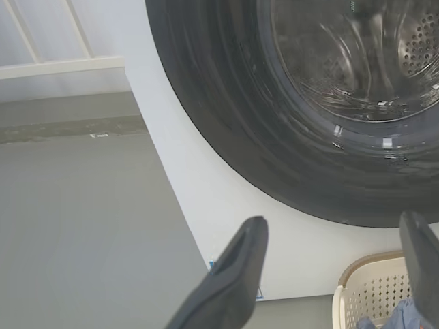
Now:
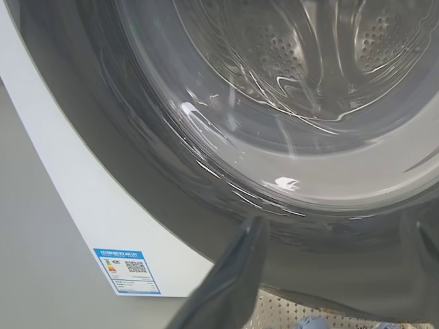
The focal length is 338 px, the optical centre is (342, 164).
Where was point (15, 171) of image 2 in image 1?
[95, 210]
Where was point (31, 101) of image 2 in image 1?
[163, 137]
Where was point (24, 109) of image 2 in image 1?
[157, 145]
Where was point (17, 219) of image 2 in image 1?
[110, 252]
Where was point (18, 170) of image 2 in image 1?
[97, 209]
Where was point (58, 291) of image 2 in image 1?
[166, 309]
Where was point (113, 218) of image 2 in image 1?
[226, 232]
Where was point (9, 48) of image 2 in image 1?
[148, 94]
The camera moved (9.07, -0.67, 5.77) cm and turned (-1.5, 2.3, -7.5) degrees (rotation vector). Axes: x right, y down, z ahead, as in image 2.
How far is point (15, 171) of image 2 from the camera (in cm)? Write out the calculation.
Match in image 1: (95, 210)
Lens distortion: too large to triangulate
Estimated depth ≈ 72.3 cm
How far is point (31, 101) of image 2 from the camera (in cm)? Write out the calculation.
Match in image 1: (163, 137)
Lens distortion: too large to triangulate
Estimated depth ≈ 32.0 cm
